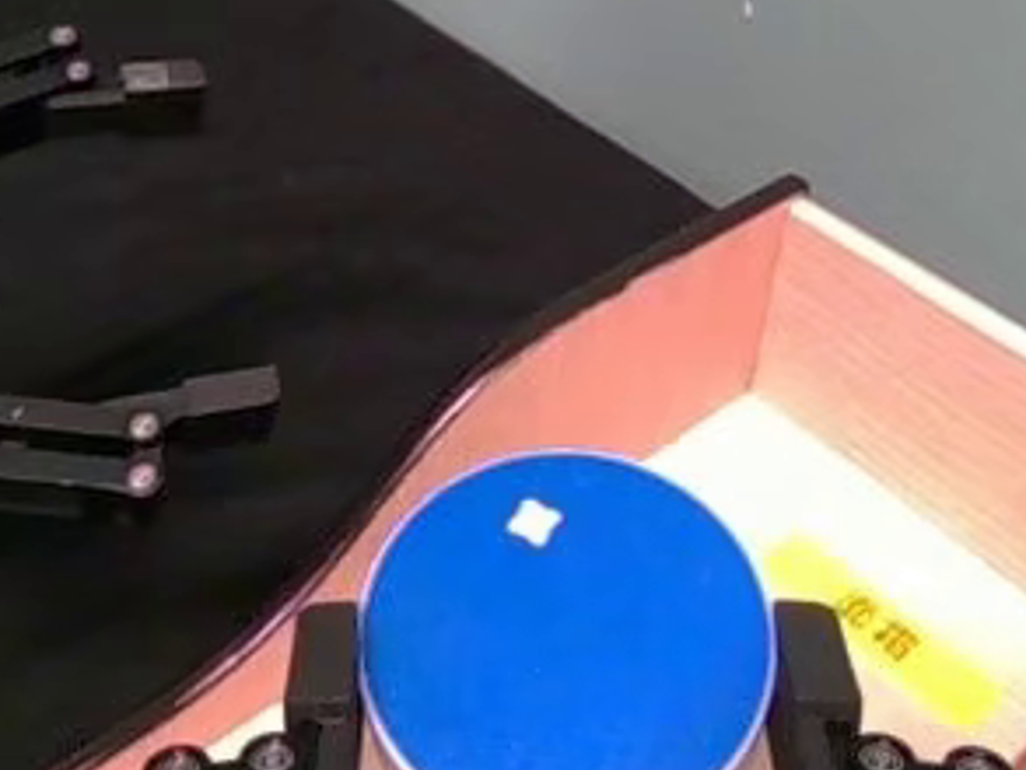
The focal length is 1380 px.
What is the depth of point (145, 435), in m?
0.255
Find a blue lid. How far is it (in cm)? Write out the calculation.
Pixel: (569, 642)
Endpoints: (362, 642), (772, 642)
Apparent size = 772 − 362 = 410 px
Actual size ≈ 4.5 cm
Distance = focal length × actual size / apparent size = 1380 × 4.5 / 410 = 15.1 cm
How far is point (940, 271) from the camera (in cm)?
45.5
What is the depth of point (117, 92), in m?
0.299
